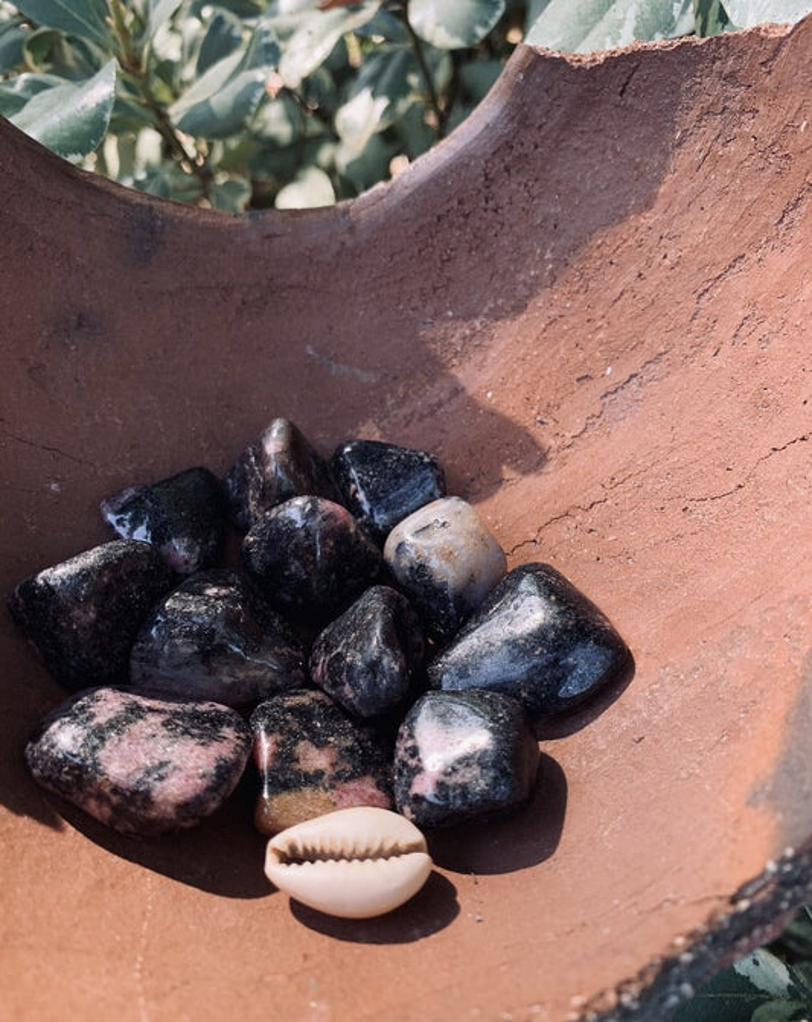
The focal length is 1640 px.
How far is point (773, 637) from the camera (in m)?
0.204
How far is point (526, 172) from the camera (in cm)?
26.2
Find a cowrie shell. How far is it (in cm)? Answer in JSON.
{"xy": [351, 862], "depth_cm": 19.9}
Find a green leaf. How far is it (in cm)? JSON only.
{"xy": [229, 90], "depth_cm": 31.1}
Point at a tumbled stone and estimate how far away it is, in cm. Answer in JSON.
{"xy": [140, 759], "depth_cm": 20.8}
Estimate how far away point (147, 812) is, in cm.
20.5
